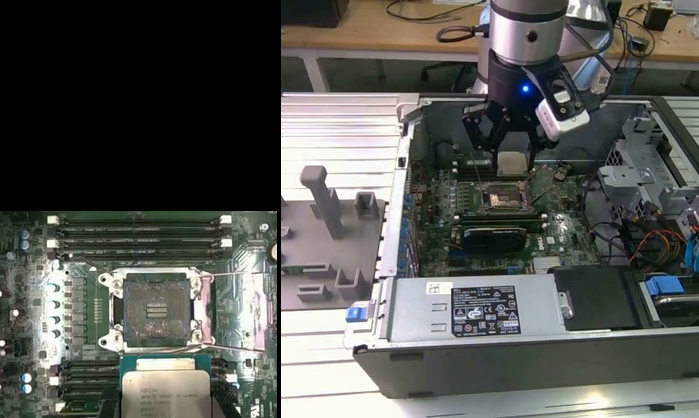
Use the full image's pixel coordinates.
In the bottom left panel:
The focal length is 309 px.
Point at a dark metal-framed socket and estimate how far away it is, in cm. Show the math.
Pixel: (152, 310)
Edges: (109, 310), (206, 308)
Apparent size = sqrt((206 - 109)**2 + (310 - 308)**2) = 97 px
Real size ~ 8.7 cm
Depth = focal length * real size / apparent size = 309 * 8.7 / 97 = 27.7 cm
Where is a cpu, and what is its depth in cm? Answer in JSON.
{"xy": [166, 409], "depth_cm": 14.4}
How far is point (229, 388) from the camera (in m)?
0.261
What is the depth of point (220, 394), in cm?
14.0
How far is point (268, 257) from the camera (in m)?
0.282
